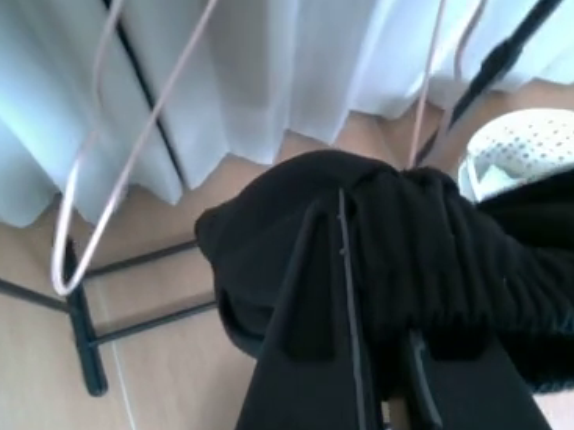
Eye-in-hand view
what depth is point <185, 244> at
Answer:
Point <185, 244> sits about 131.8 centimeters away.
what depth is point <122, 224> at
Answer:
Point <122, 224> sits about 133.7 centimeters away.
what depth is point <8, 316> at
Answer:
Point <8, 316> sits about 125.5 centimeters away.
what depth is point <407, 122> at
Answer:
Point <407, 122> sits about 144.8 centimeters away.
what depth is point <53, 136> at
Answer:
Point <53, 136> sits about 93.7 centimeters away.
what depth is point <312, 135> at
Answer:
Point <312, 135> sits about 136.5 centimeters away.
